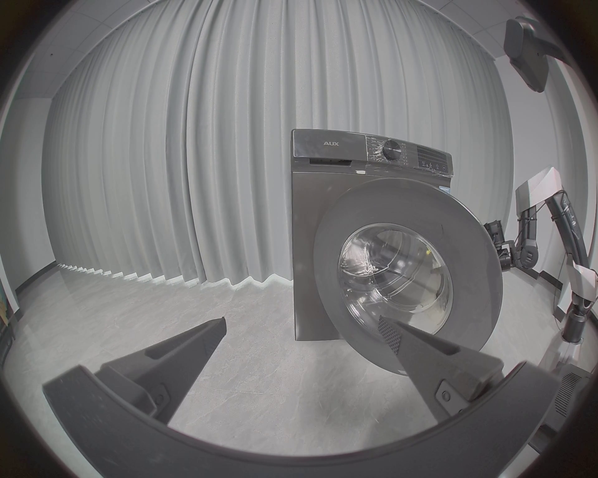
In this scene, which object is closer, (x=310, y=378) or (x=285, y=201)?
(x=310, y=378)

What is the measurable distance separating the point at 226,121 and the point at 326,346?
4.397 ft

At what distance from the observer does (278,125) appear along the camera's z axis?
32.55 inches

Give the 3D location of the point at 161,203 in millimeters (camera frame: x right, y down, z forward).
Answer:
(-965, -246, 920)

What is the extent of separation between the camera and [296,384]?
49.5 centimetres

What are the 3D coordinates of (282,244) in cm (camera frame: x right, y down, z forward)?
(-10.8, 4.0, 107.4)

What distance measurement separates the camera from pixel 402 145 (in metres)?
0.41

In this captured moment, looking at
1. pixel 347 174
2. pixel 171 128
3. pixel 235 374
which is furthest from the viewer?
pixel 171 128

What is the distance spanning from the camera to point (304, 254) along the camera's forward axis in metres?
0.53

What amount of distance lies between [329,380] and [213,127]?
1.39 m

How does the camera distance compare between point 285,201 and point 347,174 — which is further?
point 285,201

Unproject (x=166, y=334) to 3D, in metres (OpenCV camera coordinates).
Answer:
(-0.710, 0.517, 0.640)

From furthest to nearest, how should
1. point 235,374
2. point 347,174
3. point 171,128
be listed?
point 171,128
point 235,374
point 347,174

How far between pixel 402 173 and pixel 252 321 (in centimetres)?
95.5

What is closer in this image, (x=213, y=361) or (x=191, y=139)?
(x=213, y=361)

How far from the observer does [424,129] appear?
852 mm

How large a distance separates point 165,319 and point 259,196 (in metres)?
0.96

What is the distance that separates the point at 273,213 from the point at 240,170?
0.34m

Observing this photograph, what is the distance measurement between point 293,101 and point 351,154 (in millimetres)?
714

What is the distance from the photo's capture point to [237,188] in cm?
95.6

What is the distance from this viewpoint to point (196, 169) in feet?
2.79

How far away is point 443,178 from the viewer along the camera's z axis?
442mm

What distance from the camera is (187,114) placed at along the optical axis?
0.71m
